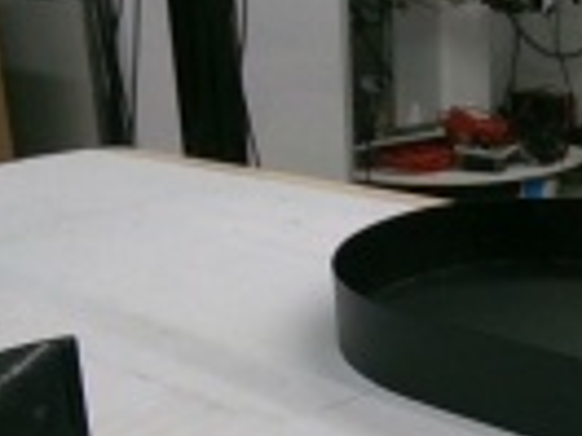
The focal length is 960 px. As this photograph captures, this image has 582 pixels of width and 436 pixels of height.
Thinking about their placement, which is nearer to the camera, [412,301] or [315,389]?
[315,389]

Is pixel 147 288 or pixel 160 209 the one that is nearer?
pixel 147 288

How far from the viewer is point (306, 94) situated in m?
2.898

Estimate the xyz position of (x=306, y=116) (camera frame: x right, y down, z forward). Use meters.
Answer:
(0.057, -0.292, 2.907)

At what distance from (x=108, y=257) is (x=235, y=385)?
17.7 cm

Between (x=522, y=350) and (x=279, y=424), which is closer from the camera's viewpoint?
(x=522, y=350)

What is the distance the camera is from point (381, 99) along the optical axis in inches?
131.62

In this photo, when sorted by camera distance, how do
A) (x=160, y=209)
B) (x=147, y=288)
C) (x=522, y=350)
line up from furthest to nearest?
(x=160, y=209) > (x=147, y=288) > (x=522, y=350)

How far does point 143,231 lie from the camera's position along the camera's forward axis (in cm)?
52.6

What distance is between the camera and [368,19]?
327.8 cm

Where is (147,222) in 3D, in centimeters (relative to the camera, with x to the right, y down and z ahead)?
(-7.6, 0.4, 54.6)

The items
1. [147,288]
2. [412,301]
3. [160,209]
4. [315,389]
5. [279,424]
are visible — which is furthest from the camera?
[160,209]

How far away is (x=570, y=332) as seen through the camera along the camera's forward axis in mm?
342

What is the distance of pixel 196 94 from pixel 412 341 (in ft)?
4.383

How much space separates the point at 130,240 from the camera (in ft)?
1.687

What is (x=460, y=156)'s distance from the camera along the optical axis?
2.944 m

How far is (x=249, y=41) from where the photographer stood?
2.751 metres

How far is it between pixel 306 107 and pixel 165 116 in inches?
33.52

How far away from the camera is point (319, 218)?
532 mm

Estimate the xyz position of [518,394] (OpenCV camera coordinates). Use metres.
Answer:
(0.065, 0.050, 0.266)

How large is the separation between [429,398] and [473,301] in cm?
9.6

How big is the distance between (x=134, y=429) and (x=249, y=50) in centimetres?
251.4

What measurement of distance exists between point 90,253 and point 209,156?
3.760 ft
